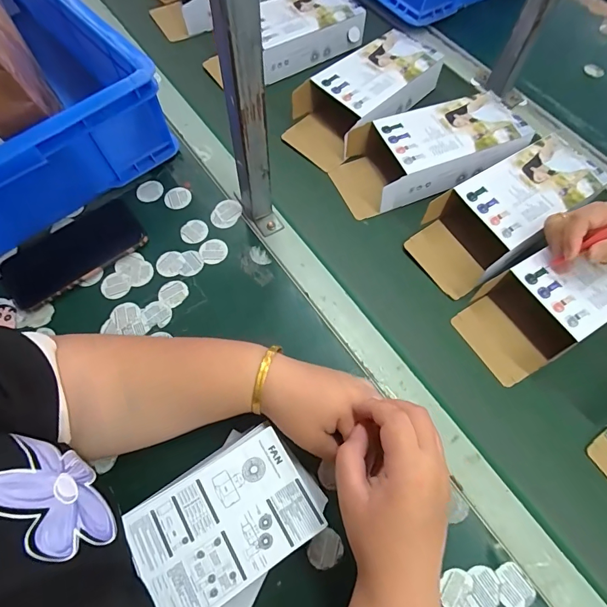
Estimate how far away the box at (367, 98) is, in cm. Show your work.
Opposite edges: (291, 147), (421, 44)
Real span ≈ 24.3 cm
Span in pixels = √((421 - 291)² + (147 - 44)²) = 166 px
Focal length ≈ 380 px
Distance = focal length × real span / span in pixels = 380 × 24.3 / 166 = 55.6 cm
